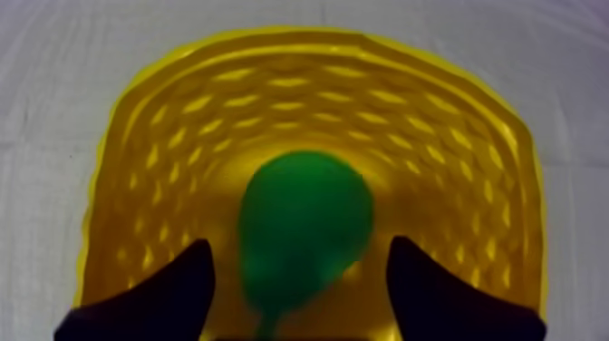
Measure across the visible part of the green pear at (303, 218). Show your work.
True size: about 9.7 cm
Edge pixels: (241, 275), (355, 171)
Size in the image = sqrt((355 - 241)^2 + (275 - 171)^2) = 154 px
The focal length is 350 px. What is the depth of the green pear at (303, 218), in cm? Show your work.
Distance from the camera = focal length * true size / size in the image = 350 * 9.7 / 154 = 22.0 cm
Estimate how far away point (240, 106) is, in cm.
17.2
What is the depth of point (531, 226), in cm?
13.5
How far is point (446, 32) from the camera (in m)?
0.283
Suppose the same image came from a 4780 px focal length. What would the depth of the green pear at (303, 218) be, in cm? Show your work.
Distance from the camera = focal length * true size / size in the image = 4780 * 9.7 / 154 = 301.1 cm
